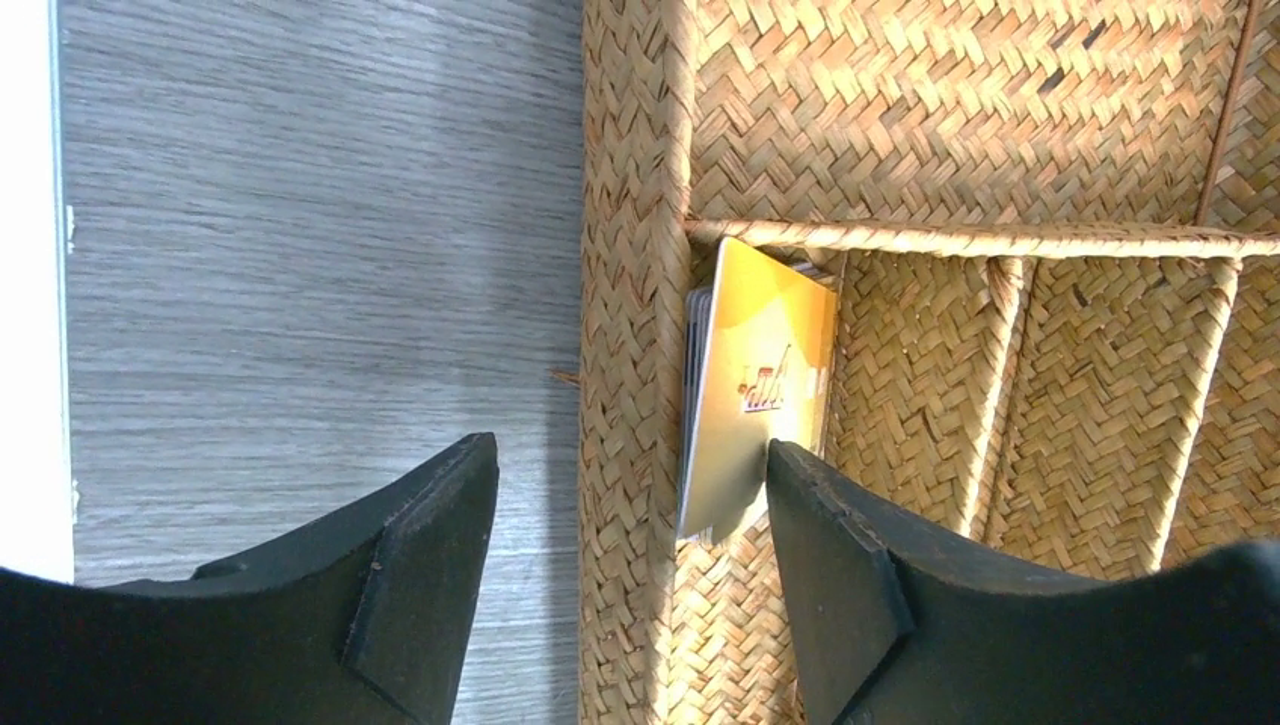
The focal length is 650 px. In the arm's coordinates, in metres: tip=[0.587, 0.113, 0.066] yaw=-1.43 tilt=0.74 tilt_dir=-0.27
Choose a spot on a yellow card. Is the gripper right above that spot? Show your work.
Yellow card: pixel (758, 393)
Going straight down, the gripper lands at: (626, 444)
Error right in the picture ~ 0.024 m
Error up in the picture ~ 0.014 m
Picture right, in the arm's axes = (cos(yaw), sin(yaw)) = (cos(-1.43), sin(-1.43)) = (0.140, -0.990)
Picture up, in the arm's axes = (-sin(yaw), cos(yaw)) = (0.990, 0.140)
Move = error right * picture right + error up * picture up = 0.024 * (0.140, -0.990) + 0.014 * (0.990, 0.140) = (0.017, -0.022) m
Target = tip + move = (0.587, 0.113) + (0.017, -0.022) = (0.604, 0.091) m
Distance to move = sqrt(0.017**2 + (-0.022)**2) = 0.028 m
Lined up (within 0.02 m)? 0.028 >= 0.02, so no
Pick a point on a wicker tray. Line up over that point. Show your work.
Wicker tray: pixel (1006, 154)
Going straight down, the gripper lands at: (626, 444)
Error right in the picture ~ 0.122 m
Error up in the picture ~ 0.070 m
Picture right, in the arm's axes = (cos(yaw), sin(yaw)) = (cos(-1.43), sin(-1.43)) = (0.140, -0.990)
Picture up, in the arm's axes = (-sin(yaw), cos(yaw)) = (0.990, 0.140)
Move = error right * picture right + error up * picture up = 0.122 * (0.140, -0.990) + 0.070 * (0.990, 0.140) = (0.086, -0.111) m
Target = tip + move = (0.587, 0.113) + (0.086, -0.111) = (0.673, 0.002) m
Distance to move = sqrt(0.086**2 + (-0.111)**2) = 0.140 m
Already lined up (within 0.02 m)? 0.140 >= 0.02, so no
